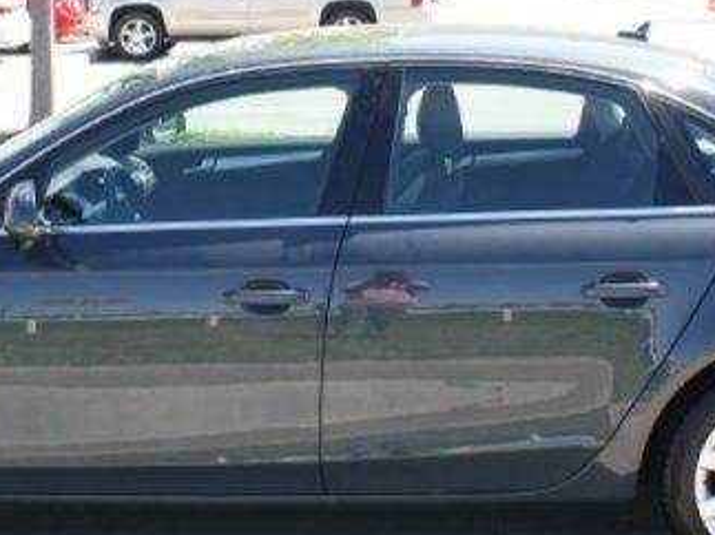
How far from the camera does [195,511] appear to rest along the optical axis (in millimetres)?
5262

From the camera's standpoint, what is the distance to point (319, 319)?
464 cm

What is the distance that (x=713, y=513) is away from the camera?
4.69 meters

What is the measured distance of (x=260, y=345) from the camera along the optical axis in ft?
15.3

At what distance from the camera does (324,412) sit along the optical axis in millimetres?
4676

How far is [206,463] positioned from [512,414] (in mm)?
866

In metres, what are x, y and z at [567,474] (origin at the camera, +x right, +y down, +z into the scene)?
(0.58, 0.57, 4.70)

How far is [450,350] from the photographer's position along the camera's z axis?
4.64m

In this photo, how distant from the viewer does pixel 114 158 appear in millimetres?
5022

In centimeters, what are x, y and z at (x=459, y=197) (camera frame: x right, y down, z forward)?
(29, -20, 480)

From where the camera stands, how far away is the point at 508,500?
474 centimetres

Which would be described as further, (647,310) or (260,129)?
(260,129)

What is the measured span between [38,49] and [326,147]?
9.89 meters

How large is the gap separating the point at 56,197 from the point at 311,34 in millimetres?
1115

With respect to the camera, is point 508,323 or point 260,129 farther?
point 260,129

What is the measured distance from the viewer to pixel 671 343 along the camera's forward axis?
15.1 ft

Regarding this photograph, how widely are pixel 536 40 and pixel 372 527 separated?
1626mm

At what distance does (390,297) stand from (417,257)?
134 mm

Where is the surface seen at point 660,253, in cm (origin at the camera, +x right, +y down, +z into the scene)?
(84, -4, 464)

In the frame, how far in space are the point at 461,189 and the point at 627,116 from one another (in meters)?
0.53
